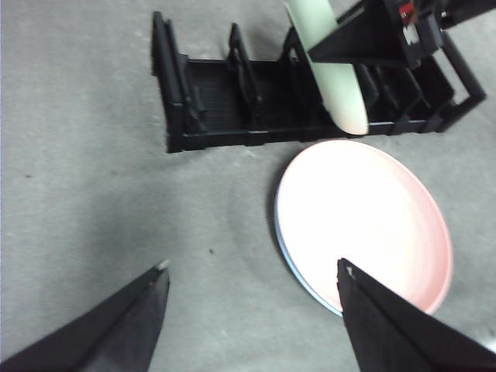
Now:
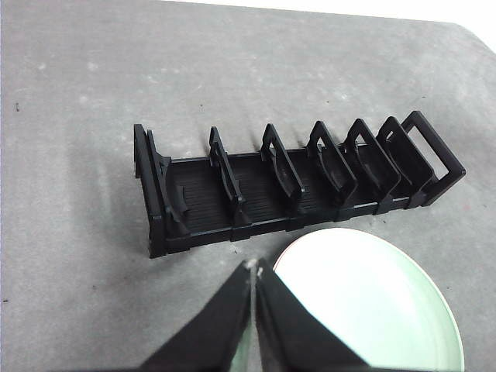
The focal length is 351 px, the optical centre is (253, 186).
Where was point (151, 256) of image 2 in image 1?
[168, 150]
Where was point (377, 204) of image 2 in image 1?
[393, 123]
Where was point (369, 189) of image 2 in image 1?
[385, 109]
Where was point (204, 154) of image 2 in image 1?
[222, 58]
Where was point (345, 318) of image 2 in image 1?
[350, 224]
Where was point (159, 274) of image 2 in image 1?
[175, 168]
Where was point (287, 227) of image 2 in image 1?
[301, 138]
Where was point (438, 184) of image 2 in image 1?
[456, 110]
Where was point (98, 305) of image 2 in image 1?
[117, 189]
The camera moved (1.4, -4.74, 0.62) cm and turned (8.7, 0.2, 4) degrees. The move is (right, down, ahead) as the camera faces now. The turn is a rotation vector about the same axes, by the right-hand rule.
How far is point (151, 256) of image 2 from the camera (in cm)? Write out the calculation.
In image 1: (168, 150)
Lens distortion: small
With the camera's turn undone = (168, 150) rotated by (-8.7, -0.2, -4) degrees = (166, 209)
Disparity in y = 209 - 256 = -47 px
Pixels from centre = 209 - 186 = 23 px
Depth = (focal length · move down - pixels from centre · move ahead) / disparity = (351 · (-4.74) - 23 · 0.62) / (-47) = (-1663.74 - 14.26) / (-47) = -1678 / (-47) = 35.7 cm
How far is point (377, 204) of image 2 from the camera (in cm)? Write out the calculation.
In image 1: (393, 123)
Lens distortion: small
With the camera's turn undone = (393, 123) rotated by (-8.7, -0.2, -4) degrees = (386, 168)
Disparity in y = 168 - 204 = -36 px
Pixels from centre = 168 - 186 = -18 px
Depth = (focal length · move down - pixels from centre · move ahead) / disparity = (351 · (-4.74) - (-18) · 0.62) / (-36) = (-1663.74 - (-11.16)) / (-36) = -1652.58 / (-36) = 45.9 cm
